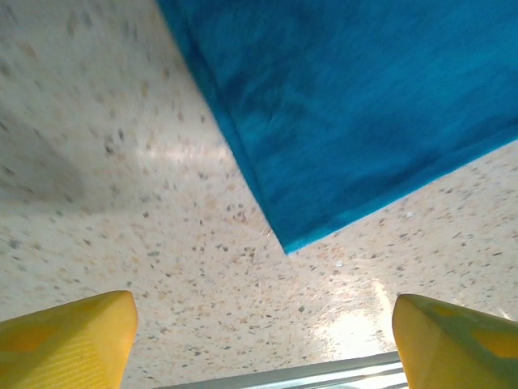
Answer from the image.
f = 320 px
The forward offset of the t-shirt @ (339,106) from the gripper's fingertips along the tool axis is 4.1 cm.
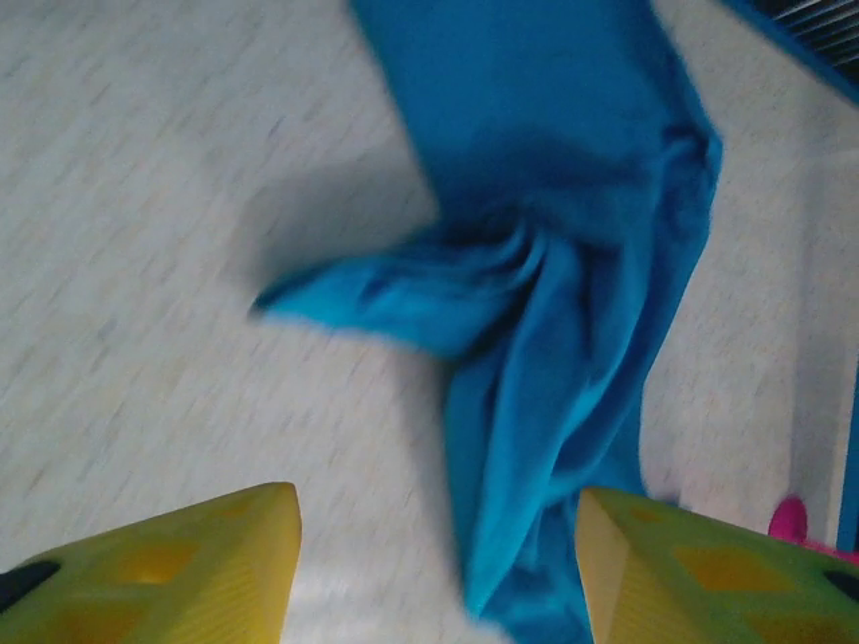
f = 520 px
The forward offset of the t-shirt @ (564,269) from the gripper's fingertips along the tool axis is 14.8 cm.
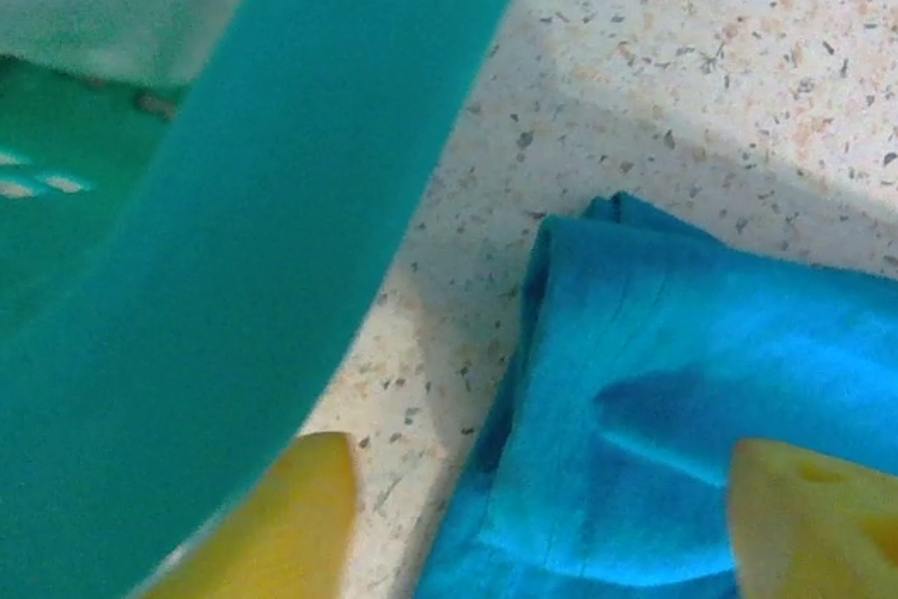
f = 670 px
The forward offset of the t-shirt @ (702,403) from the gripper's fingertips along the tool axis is 2.1 cm.
